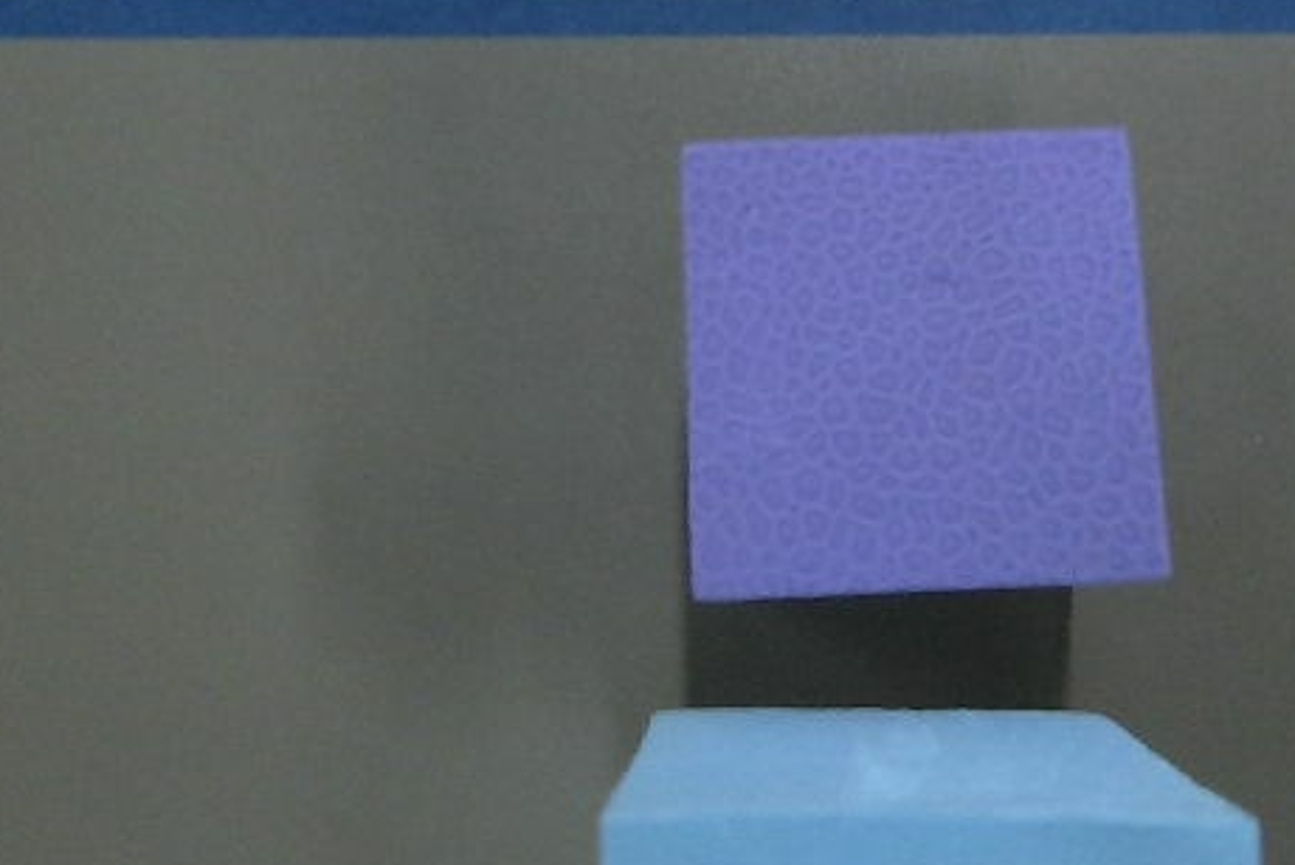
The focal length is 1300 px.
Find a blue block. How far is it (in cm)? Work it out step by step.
Position in the image: (927, 849)
Endpoints: (601, 842), (1259, 842)
Span in the image = 1259 − 601 = 658 px
True span ≈ 6.6 cm
Distance = focal length × true span ÷ span in the image = 1300 × 6.6 ÷ 658 = 13.0 cm
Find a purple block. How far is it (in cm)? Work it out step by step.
Position in the image: (921, 359)
Endpoints: (688, 373), (1150, 355)
Span in the image = √((1150 − 688)² + (373 − 355)²) = 462 px
True span ≈ 6.0 cm
Distance = focal length × true span ÷ span in the image = 1300 × 6.0 ÷ 462 = 16.9 cm
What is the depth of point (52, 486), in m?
0.225
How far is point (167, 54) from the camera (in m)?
0.238
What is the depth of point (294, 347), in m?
0.229
